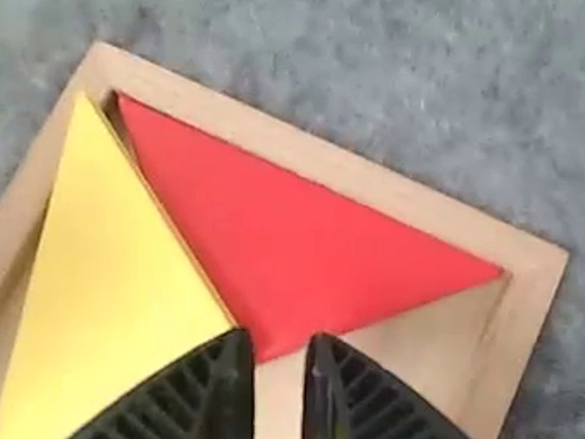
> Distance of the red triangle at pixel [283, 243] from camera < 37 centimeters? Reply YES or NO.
YES
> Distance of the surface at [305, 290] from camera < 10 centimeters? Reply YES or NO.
NO
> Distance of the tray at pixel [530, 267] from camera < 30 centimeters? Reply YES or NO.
YES
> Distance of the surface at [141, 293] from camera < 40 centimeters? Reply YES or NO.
YES
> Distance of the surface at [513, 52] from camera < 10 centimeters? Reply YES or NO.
NO
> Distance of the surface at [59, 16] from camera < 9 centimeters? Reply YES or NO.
NO
